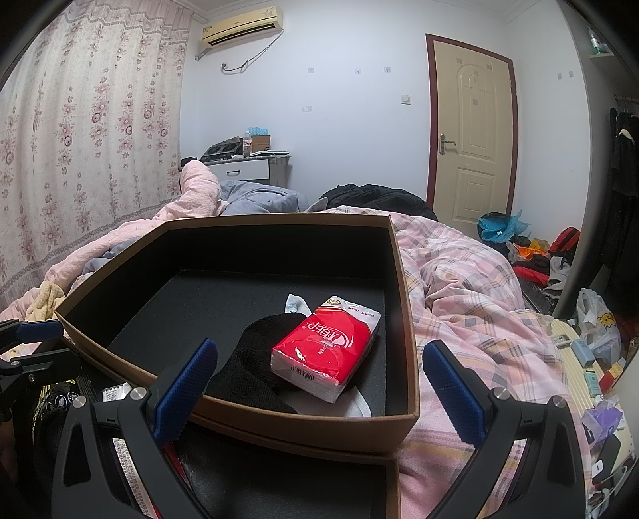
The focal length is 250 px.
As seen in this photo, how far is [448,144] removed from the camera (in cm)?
173.9

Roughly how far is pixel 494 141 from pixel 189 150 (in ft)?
9.65

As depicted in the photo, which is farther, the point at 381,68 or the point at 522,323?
the point at 381,68

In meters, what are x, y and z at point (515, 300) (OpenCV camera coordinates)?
(0.379, 0.051, 0.355)

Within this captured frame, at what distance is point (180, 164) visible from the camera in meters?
1.79

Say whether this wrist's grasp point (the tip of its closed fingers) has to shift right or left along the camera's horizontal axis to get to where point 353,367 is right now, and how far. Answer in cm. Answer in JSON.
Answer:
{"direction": "right", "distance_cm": 2.5}

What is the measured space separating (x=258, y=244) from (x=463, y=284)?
1.058 feet

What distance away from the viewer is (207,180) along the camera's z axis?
0.61m

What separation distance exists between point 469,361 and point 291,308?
0.620ft

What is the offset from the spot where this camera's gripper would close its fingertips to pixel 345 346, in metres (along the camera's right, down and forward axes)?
(0.021, 0.019, 0.050)

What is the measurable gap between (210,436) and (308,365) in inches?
3.72

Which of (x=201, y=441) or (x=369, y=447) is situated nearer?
(x=369, y=447)

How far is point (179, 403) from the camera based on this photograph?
0.08 meters

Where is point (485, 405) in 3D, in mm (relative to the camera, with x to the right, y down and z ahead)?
(58, 46, 62)

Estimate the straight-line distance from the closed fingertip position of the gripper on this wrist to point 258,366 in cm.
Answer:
7.7

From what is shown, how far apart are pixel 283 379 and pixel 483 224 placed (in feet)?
7.12

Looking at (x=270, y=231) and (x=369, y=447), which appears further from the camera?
(x=270, y=231)

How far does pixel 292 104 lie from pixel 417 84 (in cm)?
112.7

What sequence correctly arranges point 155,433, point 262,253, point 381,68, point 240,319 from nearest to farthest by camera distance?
point 155,433
point 240,319
point 262,253
point 381,68

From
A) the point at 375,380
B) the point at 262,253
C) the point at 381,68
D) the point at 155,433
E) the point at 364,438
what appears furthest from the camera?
the point at 381,68

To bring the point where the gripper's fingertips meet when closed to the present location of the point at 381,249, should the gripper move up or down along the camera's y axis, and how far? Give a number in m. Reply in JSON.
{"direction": "up", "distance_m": 0.065}

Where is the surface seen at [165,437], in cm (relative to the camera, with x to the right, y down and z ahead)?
(-5.3, 5.8, 6.0)

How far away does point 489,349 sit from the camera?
8.92 inches

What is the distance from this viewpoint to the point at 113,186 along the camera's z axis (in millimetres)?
1124

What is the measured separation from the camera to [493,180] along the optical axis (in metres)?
1.78

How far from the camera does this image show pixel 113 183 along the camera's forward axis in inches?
44.03

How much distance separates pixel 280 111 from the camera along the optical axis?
1836 mm
